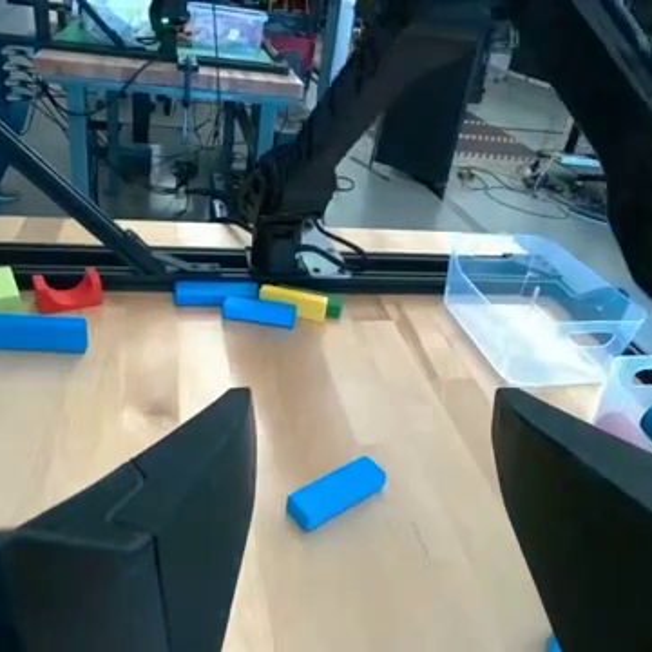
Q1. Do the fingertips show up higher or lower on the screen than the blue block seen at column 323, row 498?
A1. Higher.

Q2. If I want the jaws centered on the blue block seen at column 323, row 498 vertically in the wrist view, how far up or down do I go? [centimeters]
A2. 21 centimetres down.

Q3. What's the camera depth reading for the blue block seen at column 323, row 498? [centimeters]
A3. 41 centimetres.

